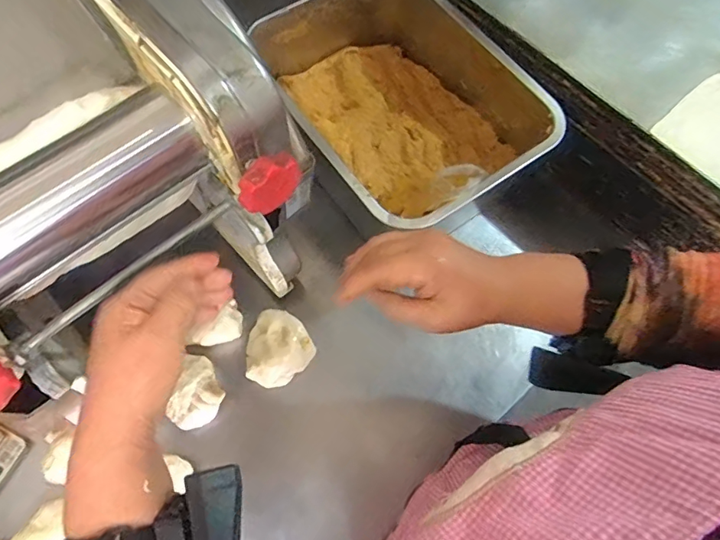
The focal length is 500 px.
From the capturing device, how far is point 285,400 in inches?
22.75

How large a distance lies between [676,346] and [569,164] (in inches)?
14.48

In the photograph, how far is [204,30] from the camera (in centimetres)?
31.5

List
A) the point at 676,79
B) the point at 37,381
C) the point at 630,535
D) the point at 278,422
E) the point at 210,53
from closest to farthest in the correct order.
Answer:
the point at 630,535 < the point at 210,53 < the point at 37,381 < the point at 278,422 < the point at 676,79

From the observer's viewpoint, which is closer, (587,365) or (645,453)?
(645,453)

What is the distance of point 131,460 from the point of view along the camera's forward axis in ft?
0.945

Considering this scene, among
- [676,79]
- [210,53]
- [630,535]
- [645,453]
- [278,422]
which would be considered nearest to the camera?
[630,535]

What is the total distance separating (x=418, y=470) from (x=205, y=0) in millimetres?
501

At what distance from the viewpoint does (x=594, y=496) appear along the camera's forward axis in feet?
0.828

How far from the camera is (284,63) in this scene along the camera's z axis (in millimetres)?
702

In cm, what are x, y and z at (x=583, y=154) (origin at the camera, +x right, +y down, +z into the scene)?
(28.5, -14.7, 63.4)

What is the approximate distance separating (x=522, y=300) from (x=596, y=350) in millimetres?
68

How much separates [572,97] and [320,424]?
48.9cm

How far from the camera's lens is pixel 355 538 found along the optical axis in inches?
20.92

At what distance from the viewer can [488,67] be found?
0.621 m

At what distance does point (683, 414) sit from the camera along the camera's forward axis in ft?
0.884

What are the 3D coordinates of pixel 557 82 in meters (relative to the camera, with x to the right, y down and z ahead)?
(0.238, -0.225, 0.598)

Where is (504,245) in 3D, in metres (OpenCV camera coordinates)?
(0.195, -0.033, 0.671)

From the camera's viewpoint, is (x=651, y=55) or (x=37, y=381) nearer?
(x=37, y=381)

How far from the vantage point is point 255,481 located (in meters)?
0.542

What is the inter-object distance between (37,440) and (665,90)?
85.2 centimetres

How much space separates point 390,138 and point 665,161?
1.067 ft

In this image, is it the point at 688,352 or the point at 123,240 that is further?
the point at 123,240
